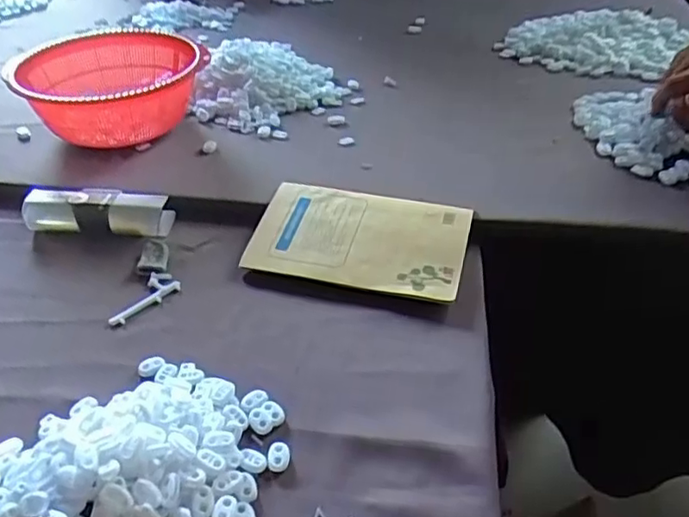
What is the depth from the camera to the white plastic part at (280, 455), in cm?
44.2
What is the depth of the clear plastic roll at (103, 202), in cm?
66.6
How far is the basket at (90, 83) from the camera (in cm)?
80.1
